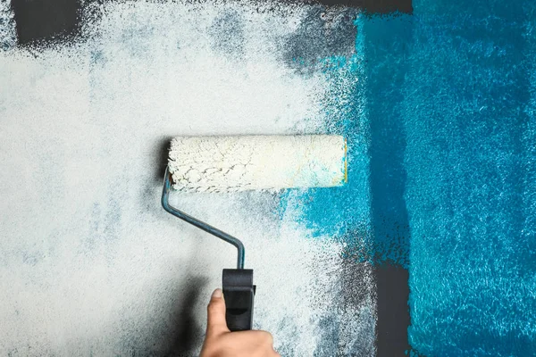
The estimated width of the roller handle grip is 1.1 inches.
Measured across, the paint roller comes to 6.4 inches.
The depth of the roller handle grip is 25.3 inches.
